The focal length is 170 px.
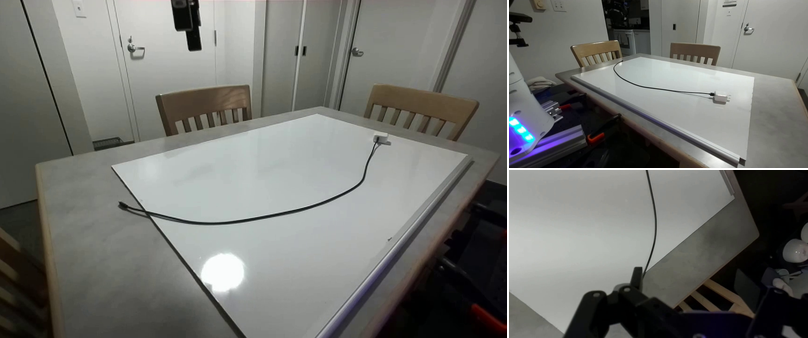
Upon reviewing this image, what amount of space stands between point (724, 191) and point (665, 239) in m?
0.218

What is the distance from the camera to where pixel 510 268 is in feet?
1.227

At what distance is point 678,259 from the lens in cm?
49.7

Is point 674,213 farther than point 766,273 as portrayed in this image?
No

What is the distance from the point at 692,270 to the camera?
519mm

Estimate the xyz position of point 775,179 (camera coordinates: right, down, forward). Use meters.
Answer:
(0.877, -0.569, 1.297)

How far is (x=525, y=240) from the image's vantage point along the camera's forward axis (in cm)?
37.0

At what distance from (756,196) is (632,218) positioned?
1212 mm

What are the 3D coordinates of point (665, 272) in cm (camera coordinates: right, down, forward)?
(1.7, 5.0, 49.2)

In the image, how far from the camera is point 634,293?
0.110m

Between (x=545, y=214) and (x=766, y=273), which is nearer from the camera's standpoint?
(x=545, y=214)

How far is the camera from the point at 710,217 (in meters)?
0.495

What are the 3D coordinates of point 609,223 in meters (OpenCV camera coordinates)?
(-0.119, -0.076, 0.415)

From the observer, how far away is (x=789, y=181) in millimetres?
1336

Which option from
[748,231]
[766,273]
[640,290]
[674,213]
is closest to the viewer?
[640,290]

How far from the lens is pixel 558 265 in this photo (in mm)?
401

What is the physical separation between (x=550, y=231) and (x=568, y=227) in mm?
37

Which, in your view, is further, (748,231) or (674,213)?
(748,231)

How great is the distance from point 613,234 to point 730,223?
347 millimetres

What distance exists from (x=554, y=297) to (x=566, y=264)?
0.087m

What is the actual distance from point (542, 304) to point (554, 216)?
0.688 ft

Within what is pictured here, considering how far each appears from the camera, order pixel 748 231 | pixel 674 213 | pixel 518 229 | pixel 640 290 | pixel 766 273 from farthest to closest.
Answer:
pixel 766 273
pixel 748 231
pixel 674 213
pixel 518 229
pixel 640 290

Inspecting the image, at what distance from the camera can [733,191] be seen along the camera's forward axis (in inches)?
19.49
